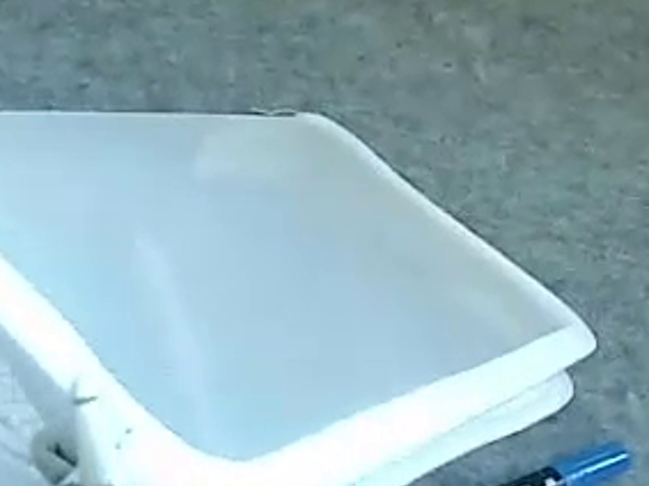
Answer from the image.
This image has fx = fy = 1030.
**Question:** what's the real distance the spot at column 384, row 49 to the spot at column 647, row 143
**Answer:** I get 103 mm.

**Question:** What depth would a depth sensor at the camera report for the spot at column 420, row 140?
**Answer:** 377 mm from the camera.

**Question:** How distant is the spot at column 92, row 14 from the spot at column 257, row 44?
**Answer:** roughly 64 mm

**Question:** What's the distance from my viewpoint to the spot at column 647, row 143?
**Answer:** I'd say 399 mm.

**Question:** Depth estimate for the spot at column 572, row 207, please.
**Answer:** 366 mm from the camera.

**Question:** Tell me how far into the scene the spot at column 384, row 49 sits, measured from the camera.
**Answer:** Roughly 411 mm.

